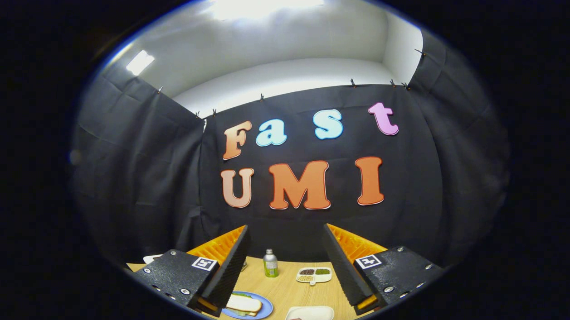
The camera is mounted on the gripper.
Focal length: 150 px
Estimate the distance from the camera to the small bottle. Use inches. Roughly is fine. 19
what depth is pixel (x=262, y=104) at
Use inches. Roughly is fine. 49
